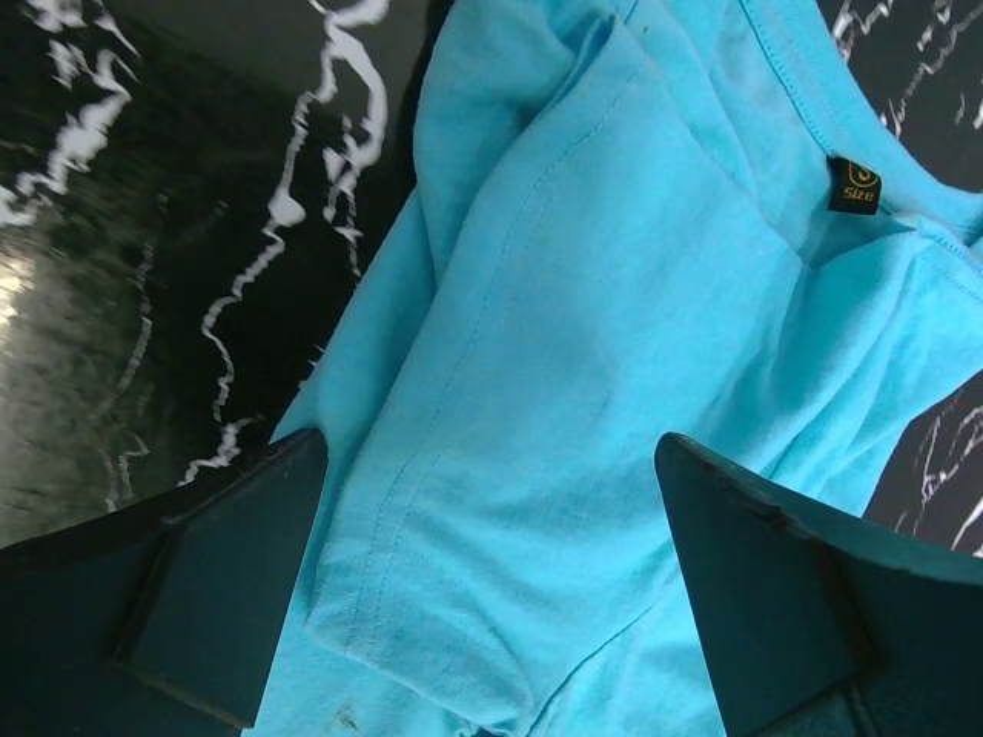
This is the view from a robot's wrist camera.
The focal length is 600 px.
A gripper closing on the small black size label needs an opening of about 0.016 m.
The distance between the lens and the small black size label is 0.193 m.
